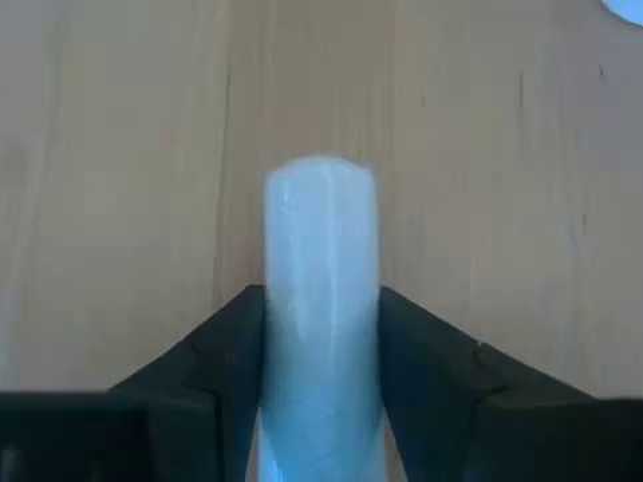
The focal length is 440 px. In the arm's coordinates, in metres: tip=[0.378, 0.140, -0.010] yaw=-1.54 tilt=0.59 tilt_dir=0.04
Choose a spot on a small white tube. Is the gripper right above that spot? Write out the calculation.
Small white tube: pixel (320, 228)
Spot straight below the gripper: (319, 316)
Error right in the picture ~ -0.001 m
Error up in the picture ~ 0.018 m
Picture right, in the arm's axes = (cos(yaw), sin(yaw)) = (cos(-1.54), sin(-1.54)) = (0.031, -1.000)
Picture up, in the arm's axes = (-sin(yaw), cos(yaw)) = (1.000, 0.031)
Move = error right * picture right + error up * picture up = -0.001 * (0.031, -1.000) + 0.018 * (1.000, 0.031) = (0.018, 0.002) m
New position = tip + move = (0.378, 0.140) + (0.018, 0.002) = (0.396, 0.142) m
Length of the move = sqrt(0.018**2 + 0.002**2) = 0.018 m
Lined up (within 0.02 m)? 0.018 < 0.02, so yes
